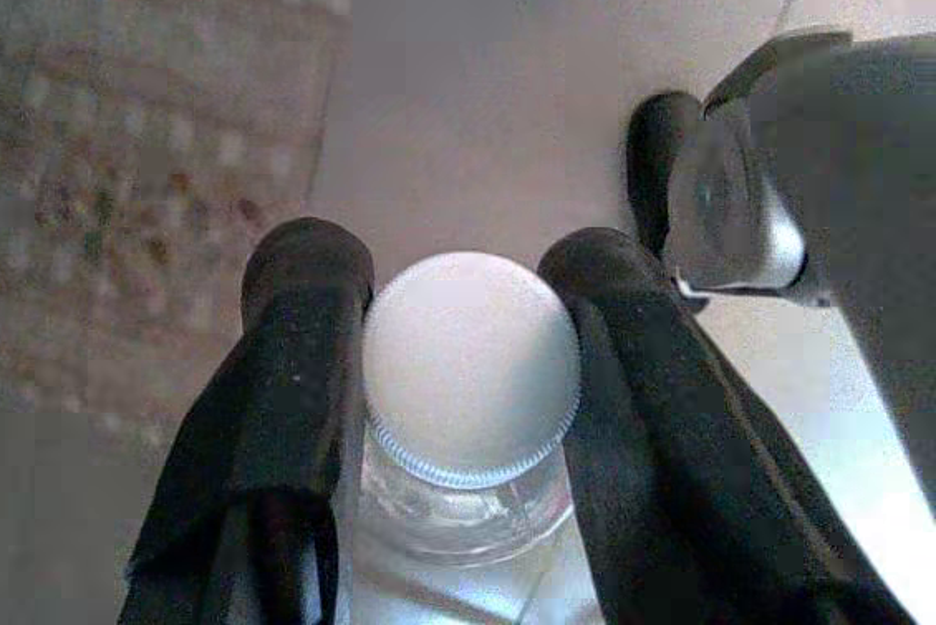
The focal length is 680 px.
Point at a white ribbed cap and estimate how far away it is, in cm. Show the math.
Location: (469, 358)
Endpoints: (471, 252), (471, 488)
Size in the image = 488 - 252 = 236 px
Physical size ~ 2.8 cm
Distance from the camera = focal length * physical size / size in the image = 680 * 2.8 / 236 = 8.1 cm
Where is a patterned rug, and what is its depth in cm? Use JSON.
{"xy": [143, 7], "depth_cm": 63.4}
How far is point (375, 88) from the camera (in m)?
0.608
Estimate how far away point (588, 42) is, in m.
0.571
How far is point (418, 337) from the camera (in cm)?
8.2
